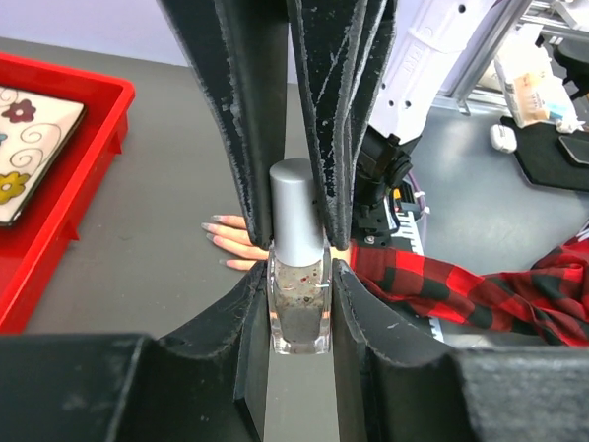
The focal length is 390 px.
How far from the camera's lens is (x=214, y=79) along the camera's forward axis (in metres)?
0.088

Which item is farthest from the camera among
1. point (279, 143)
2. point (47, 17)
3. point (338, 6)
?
point (47, 17)

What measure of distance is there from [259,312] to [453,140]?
70.5 cm

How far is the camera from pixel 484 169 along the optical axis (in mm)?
679

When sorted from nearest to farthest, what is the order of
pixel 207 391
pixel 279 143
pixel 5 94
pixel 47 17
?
pixel 207 391, pixel 279 143, pixel 5 94, pixel 47 17

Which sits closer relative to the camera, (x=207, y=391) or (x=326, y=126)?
(x=207, y=391)

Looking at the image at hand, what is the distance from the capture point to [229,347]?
0.070 m

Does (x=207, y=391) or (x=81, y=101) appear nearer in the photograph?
(x=207, y=391)

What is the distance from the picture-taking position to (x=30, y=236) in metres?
0.446

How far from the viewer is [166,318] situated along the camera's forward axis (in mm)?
427

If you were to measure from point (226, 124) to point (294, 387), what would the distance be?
378 millimetres

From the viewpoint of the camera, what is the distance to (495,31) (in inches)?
26.15

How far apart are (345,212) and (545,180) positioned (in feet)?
2.333

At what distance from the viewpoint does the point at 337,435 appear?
394 millimetres

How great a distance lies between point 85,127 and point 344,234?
1.807 feet

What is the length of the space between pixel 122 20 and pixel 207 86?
698mm

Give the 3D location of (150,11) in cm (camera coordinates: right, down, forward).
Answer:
(-24.2, -35.1, 64.0)

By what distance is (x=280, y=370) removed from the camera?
420 mm

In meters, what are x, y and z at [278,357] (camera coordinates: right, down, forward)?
(-0.018, 0.152, 0.428)

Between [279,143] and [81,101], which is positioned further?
[81,101]

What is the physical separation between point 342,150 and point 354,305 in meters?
0.040

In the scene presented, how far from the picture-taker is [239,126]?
3.68 inches

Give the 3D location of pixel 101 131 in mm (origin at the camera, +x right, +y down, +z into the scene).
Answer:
(-232, -108, 462)
